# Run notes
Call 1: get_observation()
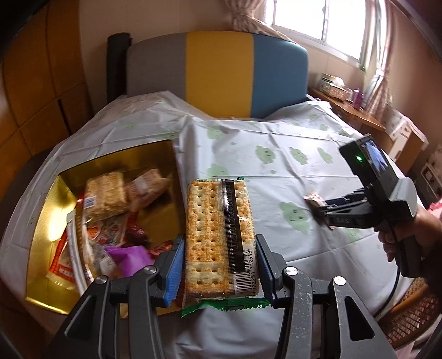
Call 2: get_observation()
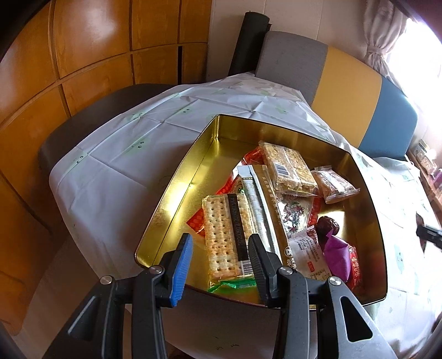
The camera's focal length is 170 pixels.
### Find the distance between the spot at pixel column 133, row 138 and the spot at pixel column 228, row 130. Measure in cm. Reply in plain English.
That's roughly 19.5 centimeters.

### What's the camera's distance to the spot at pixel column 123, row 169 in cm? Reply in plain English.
About 25.2 centimeters from the camera.

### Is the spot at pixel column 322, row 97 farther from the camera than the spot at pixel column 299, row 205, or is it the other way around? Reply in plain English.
The spot at pixel column 322, row 97 is further.

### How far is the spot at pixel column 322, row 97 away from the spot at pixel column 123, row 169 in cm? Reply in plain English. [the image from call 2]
Somewhere around 99.4 centimeters.

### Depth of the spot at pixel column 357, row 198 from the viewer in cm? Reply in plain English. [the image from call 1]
The spot at pixel column 357, row 198 sits about 21.5 centimeters away.

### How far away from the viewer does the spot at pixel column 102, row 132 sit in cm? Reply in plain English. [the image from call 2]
32.6 centimeters, roughly.

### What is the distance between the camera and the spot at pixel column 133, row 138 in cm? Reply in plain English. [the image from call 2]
Its depth is about 30.9 centimeters.

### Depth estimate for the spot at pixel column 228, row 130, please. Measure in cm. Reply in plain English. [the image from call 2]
I'd estimate 30.2 centimeters.

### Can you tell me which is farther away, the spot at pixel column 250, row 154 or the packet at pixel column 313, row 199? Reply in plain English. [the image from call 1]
The spot at pixel column 250, row 154 is deeper.

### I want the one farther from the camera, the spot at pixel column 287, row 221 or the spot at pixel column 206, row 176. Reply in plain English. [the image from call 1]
Farther: the spot at pixel column 206, row 176

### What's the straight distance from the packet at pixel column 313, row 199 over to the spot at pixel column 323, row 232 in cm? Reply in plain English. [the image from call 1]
About 6.7 centimeters apart.

